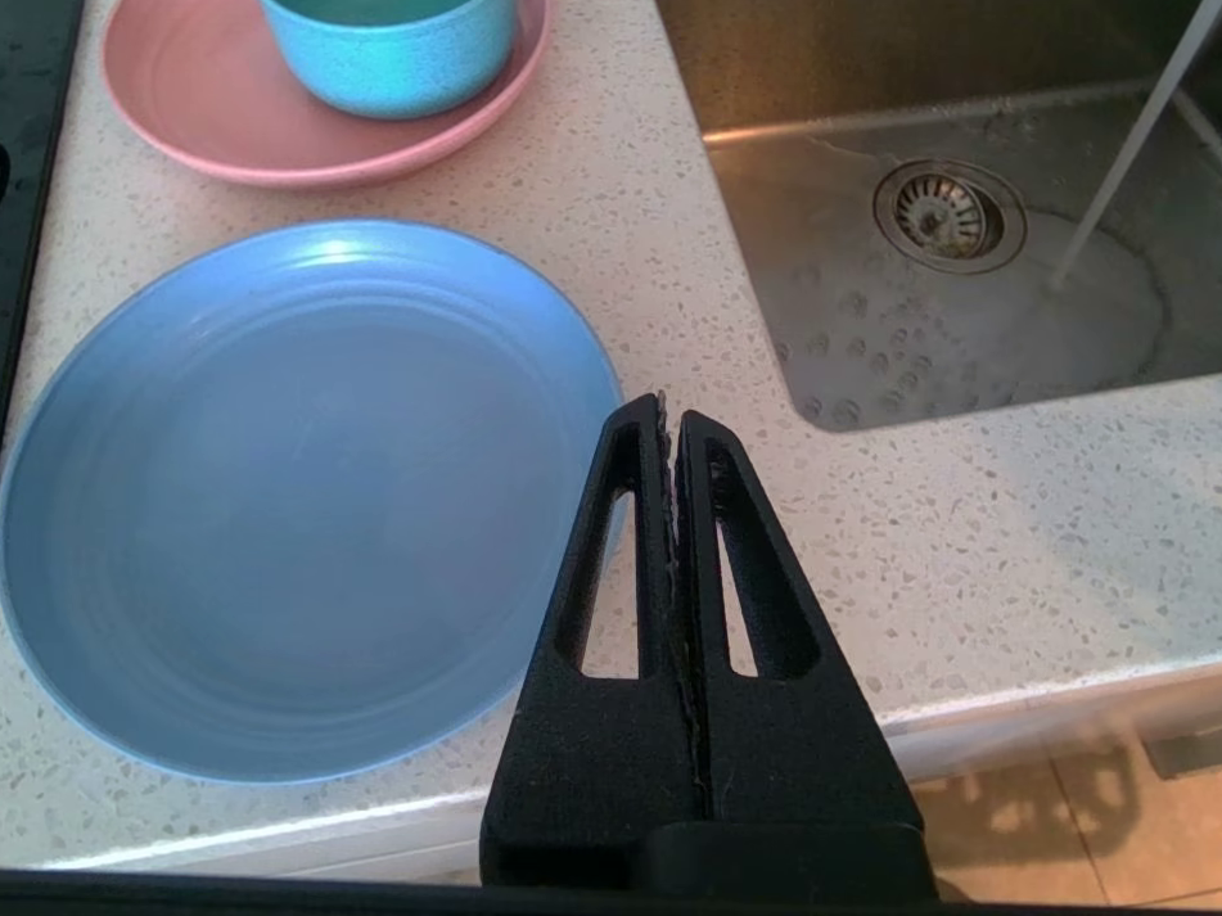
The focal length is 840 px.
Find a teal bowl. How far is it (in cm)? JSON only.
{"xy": [391, 50], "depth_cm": 33.6}
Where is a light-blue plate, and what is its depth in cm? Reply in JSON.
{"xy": [296, 491], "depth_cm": 29.5}
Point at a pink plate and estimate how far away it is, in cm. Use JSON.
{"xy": [204, 93], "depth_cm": 38.7}
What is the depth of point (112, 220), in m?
0.359
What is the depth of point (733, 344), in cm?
32.9
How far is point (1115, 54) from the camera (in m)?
0.678
